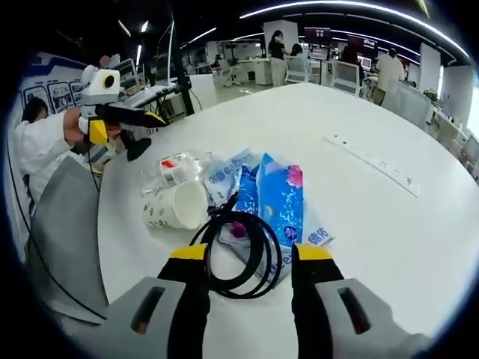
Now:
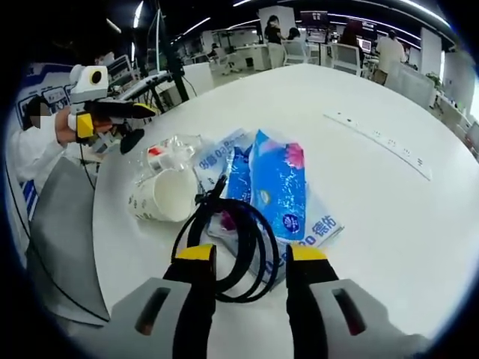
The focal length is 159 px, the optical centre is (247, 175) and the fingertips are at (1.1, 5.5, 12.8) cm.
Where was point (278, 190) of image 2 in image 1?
[280, 205]
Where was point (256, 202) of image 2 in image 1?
[263, 215]
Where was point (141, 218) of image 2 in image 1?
[155, 225]
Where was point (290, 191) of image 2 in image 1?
[290, 207]
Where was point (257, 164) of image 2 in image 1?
[263, 182]
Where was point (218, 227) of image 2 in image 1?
[228, 235]
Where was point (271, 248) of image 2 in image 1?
[276, 253]
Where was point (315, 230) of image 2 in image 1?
[310, 239]
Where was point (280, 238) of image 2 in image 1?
[281, 245]
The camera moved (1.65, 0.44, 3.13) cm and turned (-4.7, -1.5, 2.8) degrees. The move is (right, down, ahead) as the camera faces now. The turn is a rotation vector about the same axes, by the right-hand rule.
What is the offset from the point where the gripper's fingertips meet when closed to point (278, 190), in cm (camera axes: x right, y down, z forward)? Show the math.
In image 1: (280, 205)
Lens distortion: small
Without the rotation = (280, 205) rotated by (4.7, 1.5, -2.8) degrees = (285, 190)
Parallax in x = 285 - 278 = 7 px, too small to triangulate
Estimated depth ≈ 17.3 cm
Right of the camera = (x - centre x) · depth / focal length = (278 - 247) · 17.3 / 159 = 3.4 cm
Down from the camera = (y - centre y) · depth / focal length = (190 - 175) · 17.3 / 159 = 1.6 cm
From the fingertips = (right, down, depth) - fingertips = (3.4, 1.6, 17.3) - (1.1, 5.5, 12.8) = (2.3, -3.9, 4.5) cm
Is that point where the fingertips would close? no
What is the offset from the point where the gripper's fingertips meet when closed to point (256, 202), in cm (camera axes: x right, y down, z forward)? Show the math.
In image 1: (263, 215)
Lens distortion: small
Without the rotation = (263, 215) rotated by (4.7, 1.5, -2.8) degrees = (269, 201)
Parallax in x = 269 - 256 = 13 px
Pixels from centre = 269 - 247 = 22 px
Depth = (focal length · move right - pixels from centre · move ahead) / parallax = (159 · 1.65 - 22 · 3.13) / 13 = (262.35 - 68.86) / 13 = 193.49 / 13 = 14.9 cm
Right of the camera = (x - centre x) · depth / focal length = (256 - 247) · 14.9 / 159 = 0.8 cm
Down from the camera = (y - centre y) · depth / focal length = (202 - 175) · 14.9 / 159 = 2.5 cm
From the fingertips = (right, down, depth) - fingertips = (0.8, 2.5, 14.9) - (1.1, 5.5, 12.8) = (-0.3, -3.0, 2.1) cm
Is that point where the fingertips would close? no
